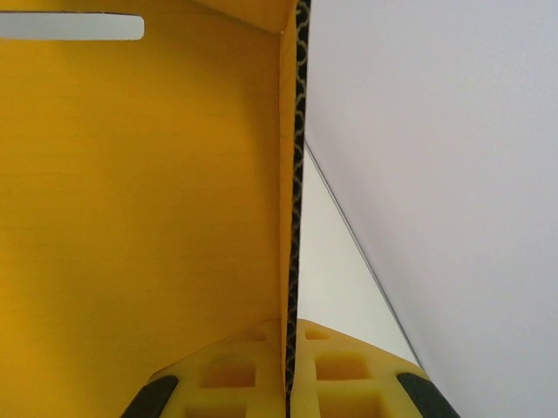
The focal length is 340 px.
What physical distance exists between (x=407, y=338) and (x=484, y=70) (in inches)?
14.35

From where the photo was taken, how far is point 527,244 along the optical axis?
389mm

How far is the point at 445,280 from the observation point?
45.3cm

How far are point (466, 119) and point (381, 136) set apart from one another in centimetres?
10.3

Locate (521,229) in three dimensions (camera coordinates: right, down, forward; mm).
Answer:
(278, 24, 389)

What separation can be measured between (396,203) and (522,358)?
24.5 cm

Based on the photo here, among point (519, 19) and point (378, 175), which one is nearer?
point (519, 19)

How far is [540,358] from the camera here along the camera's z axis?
0.407m

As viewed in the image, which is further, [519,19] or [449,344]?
[449,344]

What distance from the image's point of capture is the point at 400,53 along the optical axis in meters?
0.420

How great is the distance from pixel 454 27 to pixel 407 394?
0.433 metres

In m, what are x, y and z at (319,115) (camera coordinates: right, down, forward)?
(0.056, -0.136, 0.498)

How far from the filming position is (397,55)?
1.386 feet

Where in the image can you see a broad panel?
(139, 217)

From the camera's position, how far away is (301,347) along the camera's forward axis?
2.91 inches

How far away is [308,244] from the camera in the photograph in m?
0.398

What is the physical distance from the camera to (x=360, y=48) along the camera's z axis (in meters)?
0.444
